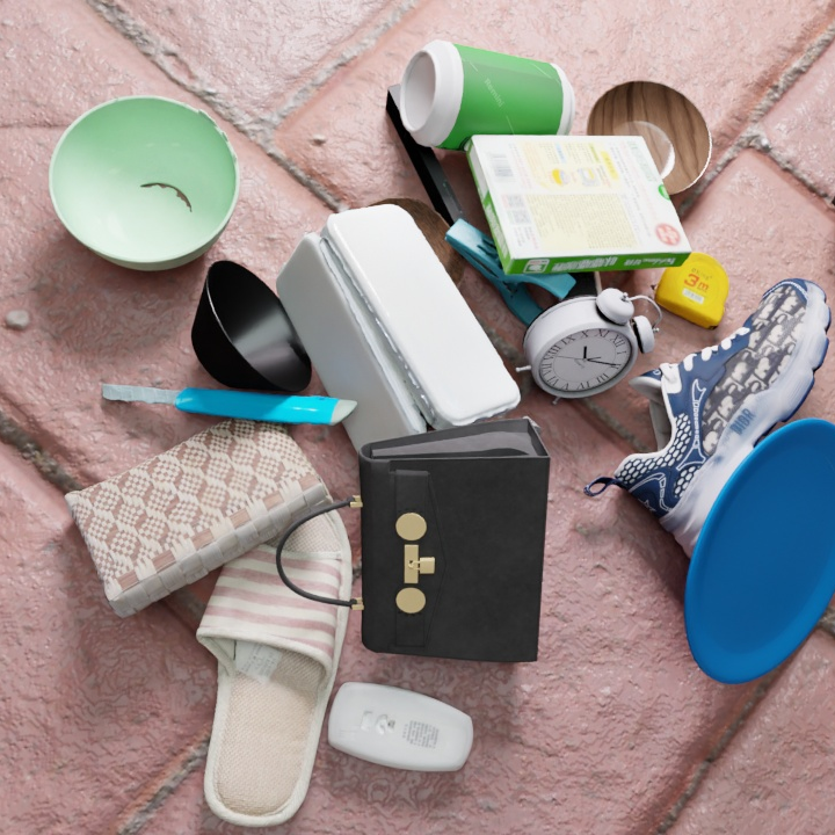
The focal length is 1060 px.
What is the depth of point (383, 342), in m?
0.829
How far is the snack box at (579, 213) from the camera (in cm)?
90.5
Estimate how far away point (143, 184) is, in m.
0.855
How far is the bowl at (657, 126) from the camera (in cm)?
99.5
